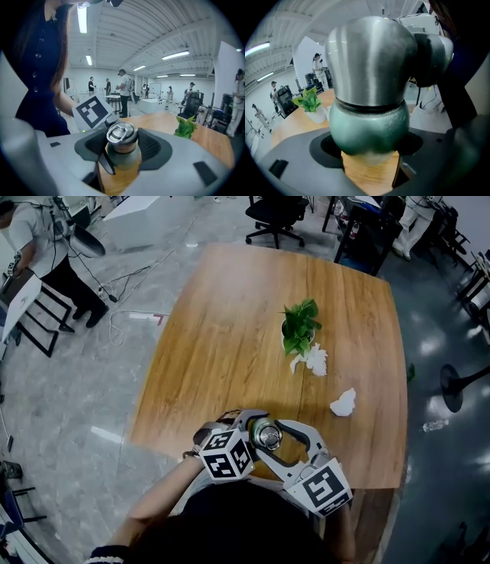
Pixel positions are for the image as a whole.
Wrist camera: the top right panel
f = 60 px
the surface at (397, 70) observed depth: 3.6 centimetres.
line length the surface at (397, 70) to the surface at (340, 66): 4.1 centimetres.
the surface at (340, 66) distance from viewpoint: 3.6 centimetres.
